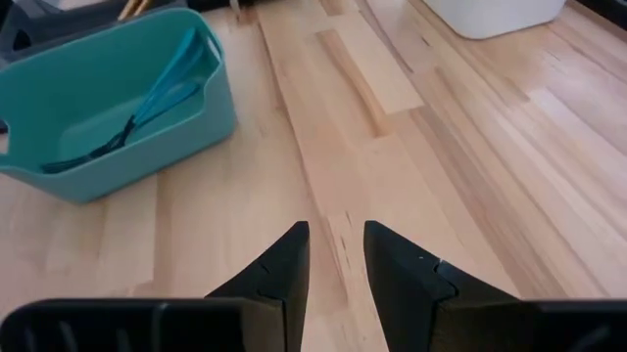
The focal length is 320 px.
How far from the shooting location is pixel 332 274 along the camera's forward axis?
23.1 centimetres

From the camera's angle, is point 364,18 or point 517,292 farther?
point 364,18

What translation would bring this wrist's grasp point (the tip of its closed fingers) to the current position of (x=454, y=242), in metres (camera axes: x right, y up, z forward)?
(0.096, -0.029, 0.126)

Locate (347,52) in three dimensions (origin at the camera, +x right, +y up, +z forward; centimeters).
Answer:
(4.5, 15.4, 38.5)

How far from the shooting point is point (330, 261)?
0.236m

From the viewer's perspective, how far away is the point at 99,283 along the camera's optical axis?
246 millimetres

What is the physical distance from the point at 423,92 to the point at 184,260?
0.279 meters

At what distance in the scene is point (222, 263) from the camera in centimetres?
24.5

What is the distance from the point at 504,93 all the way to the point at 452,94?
0.166 feet

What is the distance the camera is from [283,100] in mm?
347

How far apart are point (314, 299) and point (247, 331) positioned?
0.199 metres

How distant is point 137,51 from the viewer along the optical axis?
1.087ft

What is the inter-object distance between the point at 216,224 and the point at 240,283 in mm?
214

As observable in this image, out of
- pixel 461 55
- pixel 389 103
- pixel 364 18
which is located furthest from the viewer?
pixel 364 18

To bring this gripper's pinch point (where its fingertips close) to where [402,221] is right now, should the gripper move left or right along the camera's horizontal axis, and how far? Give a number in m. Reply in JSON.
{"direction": "right", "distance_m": 0.061}

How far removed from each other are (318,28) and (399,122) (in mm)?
200

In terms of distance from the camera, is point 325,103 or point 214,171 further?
point 325,103

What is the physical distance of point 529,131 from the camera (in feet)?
0.938

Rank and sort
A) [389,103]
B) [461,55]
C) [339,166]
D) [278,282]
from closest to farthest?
[278,282] → [339,166] → [389,103] → [461,55]

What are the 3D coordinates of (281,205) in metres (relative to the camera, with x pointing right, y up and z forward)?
(-0.024, -0.023, 0.269)

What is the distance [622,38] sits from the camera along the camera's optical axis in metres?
0.345

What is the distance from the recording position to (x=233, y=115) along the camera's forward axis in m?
0.312

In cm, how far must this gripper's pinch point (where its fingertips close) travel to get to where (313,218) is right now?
15.1

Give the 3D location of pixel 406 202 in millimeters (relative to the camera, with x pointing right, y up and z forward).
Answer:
(78, -20, 258)

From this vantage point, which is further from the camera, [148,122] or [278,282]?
[148,122]

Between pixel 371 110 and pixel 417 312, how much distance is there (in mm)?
277

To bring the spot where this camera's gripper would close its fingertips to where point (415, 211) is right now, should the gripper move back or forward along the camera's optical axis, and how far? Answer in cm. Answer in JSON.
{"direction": "forward", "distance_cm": 14.3}
